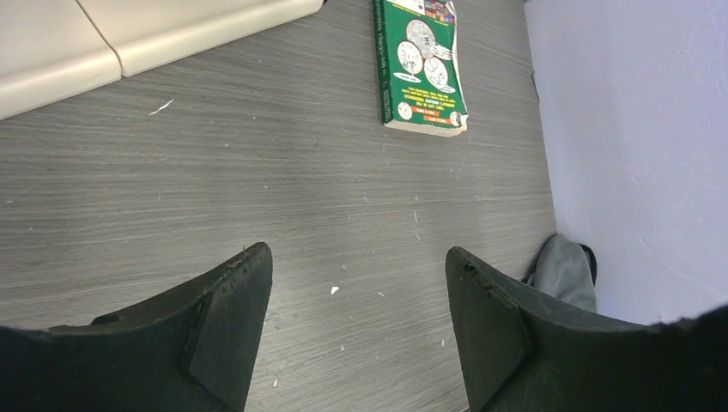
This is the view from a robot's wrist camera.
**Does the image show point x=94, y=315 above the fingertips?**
no

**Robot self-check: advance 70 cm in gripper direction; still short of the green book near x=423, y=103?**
no

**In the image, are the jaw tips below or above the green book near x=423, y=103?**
below

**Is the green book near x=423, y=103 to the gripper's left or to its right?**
right

